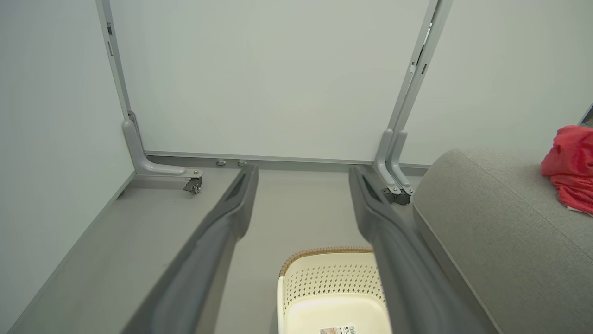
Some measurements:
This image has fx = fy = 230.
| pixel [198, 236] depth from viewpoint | 2.8 inches |
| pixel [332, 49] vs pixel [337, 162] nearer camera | Pixel [332, 49] |
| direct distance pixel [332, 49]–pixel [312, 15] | 4.7 inches |
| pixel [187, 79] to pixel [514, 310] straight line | 38.8 inches |
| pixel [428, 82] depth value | 33.1 inches |
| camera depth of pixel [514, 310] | 15.3 inches |
